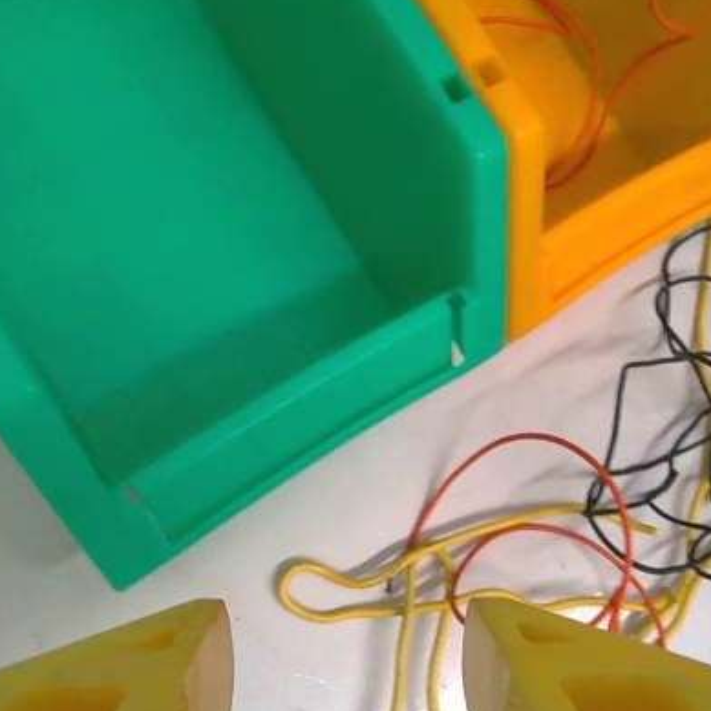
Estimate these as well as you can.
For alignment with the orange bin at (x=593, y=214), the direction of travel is right.
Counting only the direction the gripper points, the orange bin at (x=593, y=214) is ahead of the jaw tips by 13.2 cm.
